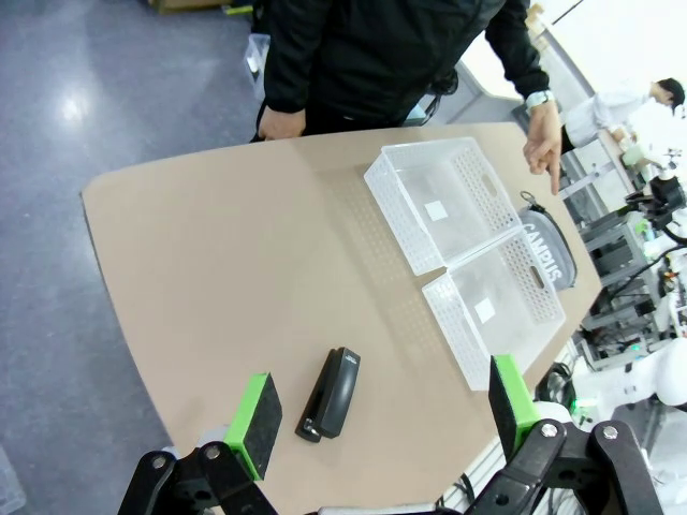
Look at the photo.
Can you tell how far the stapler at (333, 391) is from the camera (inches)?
Depth: 16.8 in.

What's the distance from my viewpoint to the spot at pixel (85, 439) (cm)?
Depth: 93.8 cm.

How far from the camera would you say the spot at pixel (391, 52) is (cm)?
Depth: 57.2 cm.

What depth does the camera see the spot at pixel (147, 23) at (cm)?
It's 160.5 cm away.

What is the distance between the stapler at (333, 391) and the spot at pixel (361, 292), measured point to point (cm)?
Around 17.2 cm.

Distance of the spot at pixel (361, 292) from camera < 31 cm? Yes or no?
no

